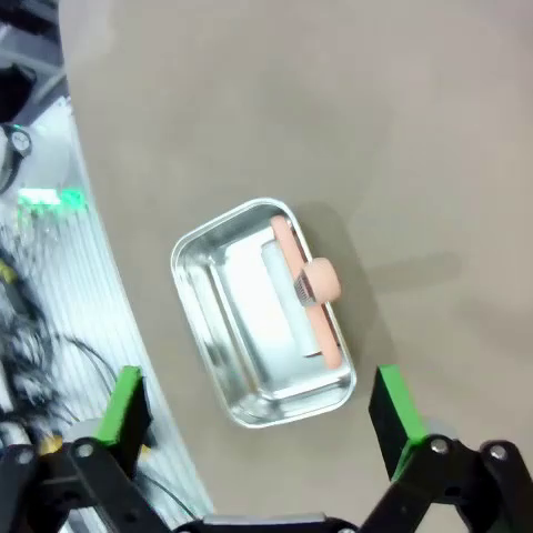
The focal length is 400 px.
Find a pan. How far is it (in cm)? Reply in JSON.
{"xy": [194, 250], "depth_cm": 38.2}
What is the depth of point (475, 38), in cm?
30.1
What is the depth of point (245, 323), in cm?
40.6
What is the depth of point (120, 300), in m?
0.658
